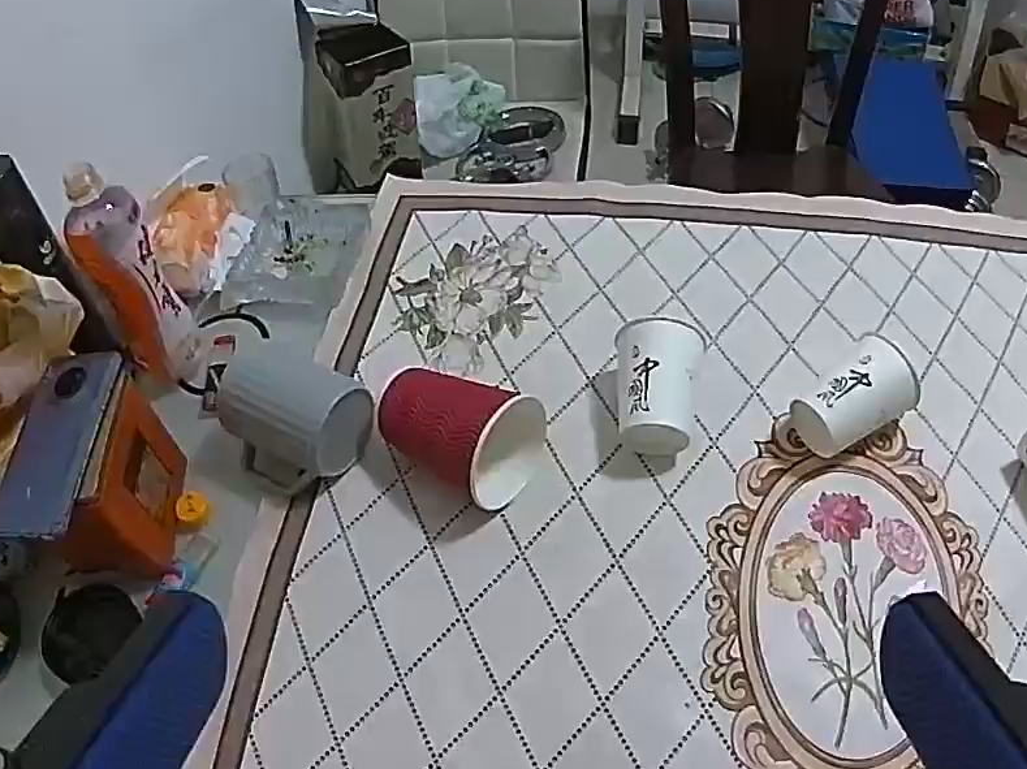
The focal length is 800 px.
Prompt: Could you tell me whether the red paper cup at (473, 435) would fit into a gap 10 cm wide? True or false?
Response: true

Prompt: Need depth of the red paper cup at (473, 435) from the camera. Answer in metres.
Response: 0.525 m

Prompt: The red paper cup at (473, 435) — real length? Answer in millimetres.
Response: 126 mm

